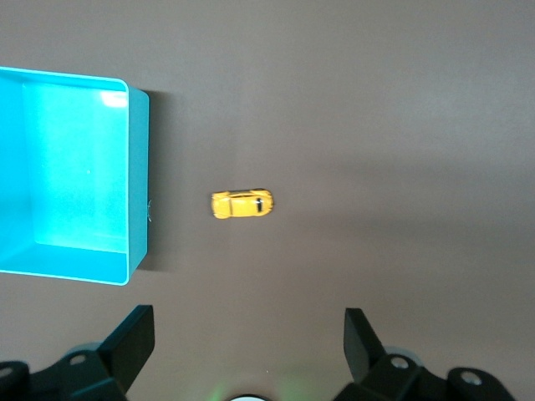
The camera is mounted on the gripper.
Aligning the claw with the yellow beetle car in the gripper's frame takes 3.0 cm to the left and 2.9 cm up.
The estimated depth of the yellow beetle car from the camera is 57.2 cm.
